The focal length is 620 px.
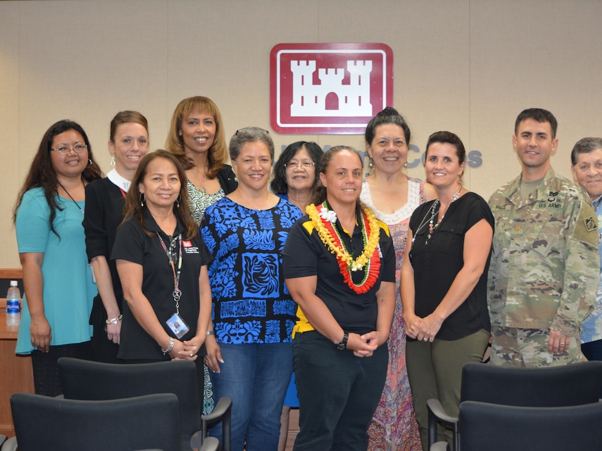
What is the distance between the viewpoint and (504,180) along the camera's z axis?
227 inches

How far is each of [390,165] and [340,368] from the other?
115cm

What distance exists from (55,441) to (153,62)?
4.70 meters

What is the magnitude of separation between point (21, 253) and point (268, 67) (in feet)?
11.1

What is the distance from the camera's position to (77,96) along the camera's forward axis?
5705mm

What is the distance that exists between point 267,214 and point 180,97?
3.25 m

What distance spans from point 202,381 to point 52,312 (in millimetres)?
845

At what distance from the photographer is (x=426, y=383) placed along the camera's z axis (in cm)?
279

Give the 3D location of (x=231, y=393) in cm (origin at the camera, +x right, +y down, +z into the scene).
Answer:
(-31, 75, 273)

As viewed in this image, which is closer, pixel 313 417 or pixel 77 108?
pixel 313 417

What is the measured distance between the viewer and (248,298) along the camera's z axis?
275 centimetres

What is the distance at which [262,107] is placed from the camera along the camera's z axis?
5706mm

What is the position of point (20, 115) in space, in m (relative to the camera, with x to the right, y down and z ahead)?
(-2.61, -1.03, 5.70)

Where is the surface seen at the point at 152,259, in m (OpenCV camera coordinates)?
(-0.61, 0.14, 2.51)

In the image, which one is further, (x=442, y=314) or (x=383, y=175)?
(x=383, y=175)

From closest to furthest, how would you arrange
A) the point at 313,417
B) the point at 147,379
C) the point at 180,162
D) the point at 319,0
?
the point at 147,379
the point at 313,417
the point at 180,162
the point at 319,0

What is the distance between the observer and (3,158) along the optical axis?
5706 millimetres

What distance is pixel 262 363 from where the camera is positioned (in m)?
2.79

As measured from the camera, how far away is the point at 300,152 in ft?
11.2

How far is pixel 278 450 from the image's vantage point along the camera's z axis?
3.11m

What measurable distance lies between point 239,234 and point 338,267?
1.62 feet

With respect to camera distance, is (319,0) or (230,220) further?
(319,0)

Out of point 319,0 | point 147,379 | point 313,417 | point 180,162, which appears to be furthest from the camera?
point 319,0
